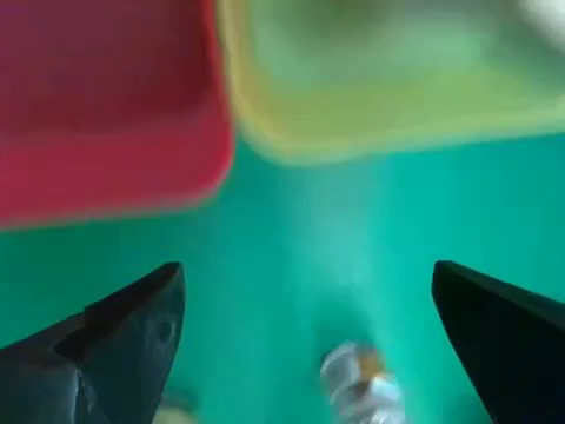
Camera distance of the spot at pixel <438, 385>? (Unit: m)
I'd say 0.279 metres.
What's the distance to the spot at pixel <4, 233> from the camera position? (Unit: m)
0.186 metres.
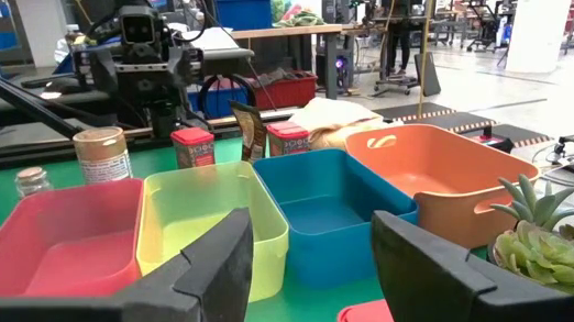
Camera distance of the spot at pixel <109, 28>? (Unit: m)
I'd say 0.555 metres.
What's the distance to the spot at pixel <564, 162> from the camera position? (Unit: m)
2.541 metres.
